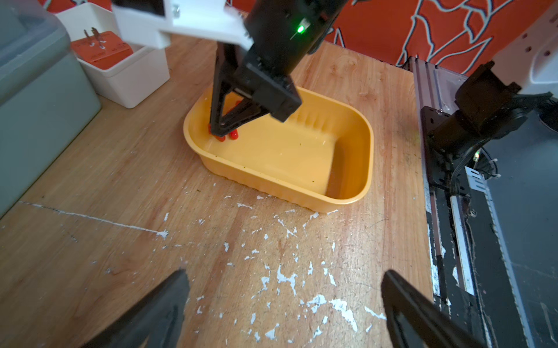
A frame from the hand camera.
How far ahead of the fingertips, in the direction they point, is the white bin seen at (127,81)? 243 mm.
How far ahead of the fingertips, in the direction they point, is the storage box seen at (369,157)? 180 mm.
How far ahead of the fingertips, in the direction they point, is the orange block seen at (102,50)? 259 mm.
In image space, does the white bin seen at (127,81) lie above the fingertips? Yes.
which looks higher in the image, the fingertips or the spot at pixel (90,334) The fingertips.
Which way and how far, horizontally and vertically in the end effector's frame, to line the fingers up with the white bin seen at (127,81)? Left by 225 mm, then up by 65 mm.
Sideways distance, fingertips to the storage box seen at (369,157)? Right by 118 mm.
